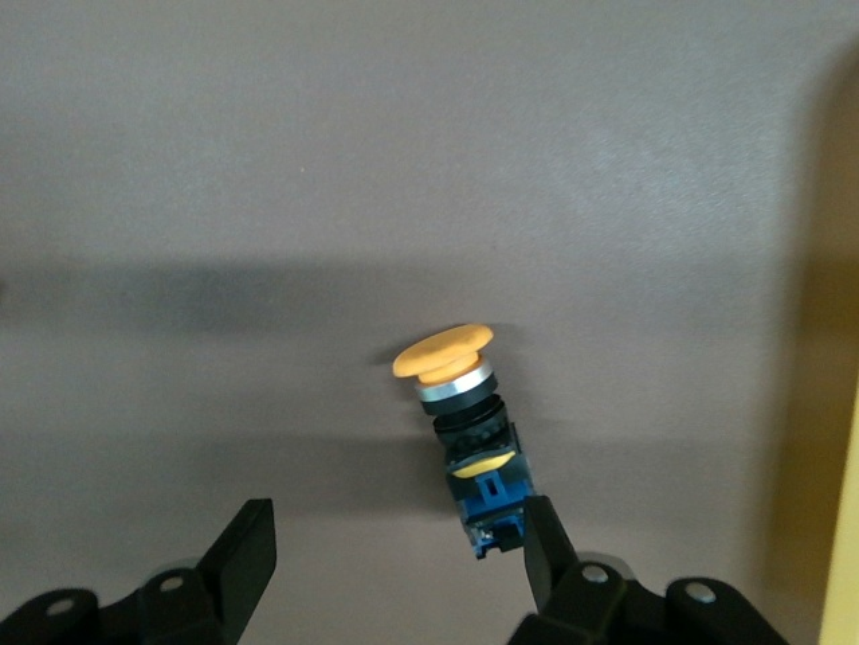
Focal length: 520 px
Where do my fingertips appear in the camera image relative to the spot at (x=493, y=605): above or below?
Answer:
above
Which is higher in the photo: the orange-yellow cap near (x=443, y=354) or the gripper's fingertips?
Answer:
the orange-yellow cap near (x=443, y=354)
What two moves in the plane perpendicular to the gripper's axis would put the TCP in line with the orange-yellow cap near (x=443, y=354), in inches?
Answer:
right 0.6 inches, up 1.8 inches
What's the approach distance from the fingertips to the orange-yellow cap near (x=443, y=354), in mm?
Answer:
27 millimetres
